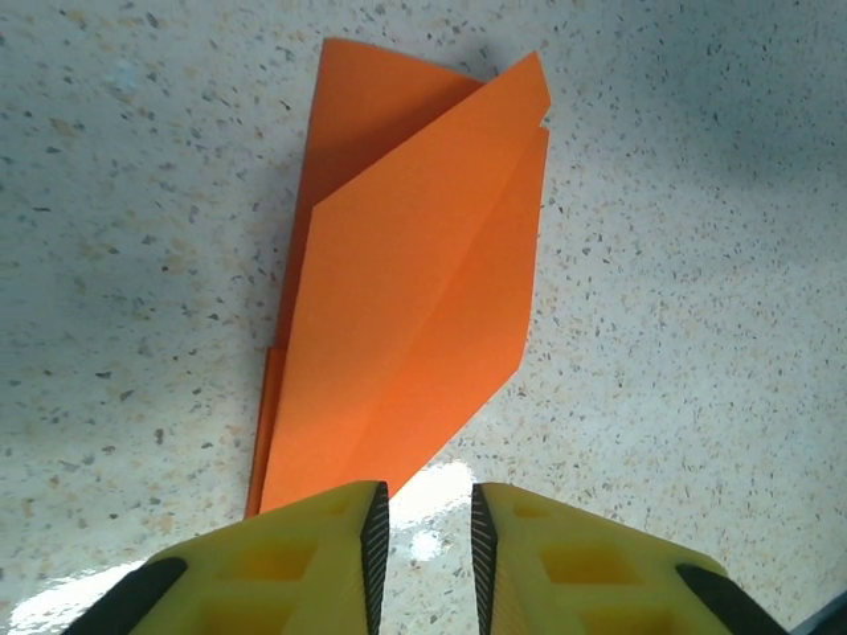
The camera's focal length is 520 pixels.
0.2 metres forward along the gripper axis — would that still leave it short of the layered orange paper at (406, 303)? no
